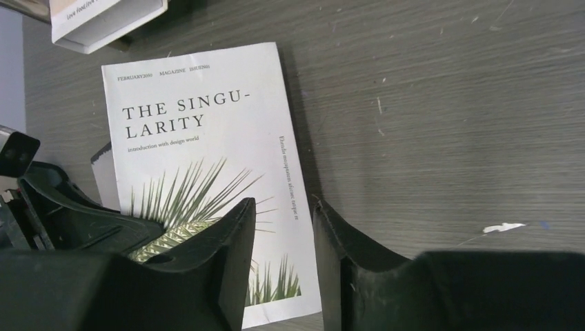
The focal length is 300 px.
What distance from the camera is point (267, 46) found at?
0.308 metres

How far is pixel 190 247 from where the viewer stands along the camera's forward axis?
8.6cm

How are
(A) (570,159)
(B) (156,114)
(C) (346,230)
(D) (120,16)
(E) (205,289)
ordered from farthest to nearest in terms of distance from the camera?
1. (D) (120,16)
2. (B) (156,114)
3. (A) (570,159)
4. (C) (346,230)
5. (E) (205,289)

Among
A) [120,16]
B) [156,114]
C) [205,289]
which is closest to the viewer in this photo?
[205,289]

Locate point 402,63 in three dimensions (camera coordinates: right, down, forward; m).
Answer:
(0.108, -0.100, 0.281)

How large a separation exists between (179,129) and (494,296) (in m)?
0.296

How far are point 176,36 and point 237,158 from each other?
0.784 feet

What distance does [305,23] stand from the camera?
0.326 meters

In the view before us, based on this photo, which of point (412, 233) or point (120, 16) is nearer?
point (412, 233)

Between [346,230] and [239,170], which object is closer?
[346,230]

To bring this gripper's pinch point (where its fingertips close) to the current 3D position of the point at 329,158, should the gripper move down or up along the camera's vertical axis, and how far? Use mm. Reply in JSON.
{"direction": "up", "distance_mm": 29}

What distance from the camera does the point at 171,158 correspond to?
28.7 centimetres

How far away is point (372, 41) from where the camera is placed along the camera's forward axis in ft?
0.962

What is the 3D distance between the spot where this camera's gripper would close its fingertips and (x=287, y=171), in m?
0.142

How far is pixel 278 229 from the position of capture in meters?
0.282

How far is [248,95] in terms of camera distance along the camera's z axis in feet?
0.986

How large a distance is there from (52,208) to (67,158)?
367 millimetres

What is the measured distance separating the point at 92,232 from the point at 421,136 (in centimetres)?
30.7

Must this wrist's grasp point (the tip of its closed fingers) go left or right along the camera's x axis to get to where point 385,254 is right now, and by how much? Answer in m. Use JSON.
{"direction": "right", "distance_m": 0.029}

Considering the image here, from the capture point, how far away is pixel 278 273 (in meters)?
0.277

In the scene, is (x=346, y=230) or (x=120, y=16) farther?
(x=120, y=16)

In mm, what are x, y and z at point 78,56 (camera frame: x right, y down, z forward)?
(-377, -202, 529)

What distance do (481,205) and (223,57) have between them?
0.279m

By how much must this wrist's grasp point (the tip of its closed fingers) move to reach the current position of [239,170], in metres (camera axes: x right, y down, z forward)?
(-0.045, -0.017, 0.142)

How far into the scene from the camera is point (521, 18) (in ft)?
0.785

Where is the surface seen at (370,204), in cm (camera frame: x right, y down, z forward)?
(8.1, 3.5, 29.7)

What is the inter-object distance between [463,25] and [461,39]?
0.012 meters
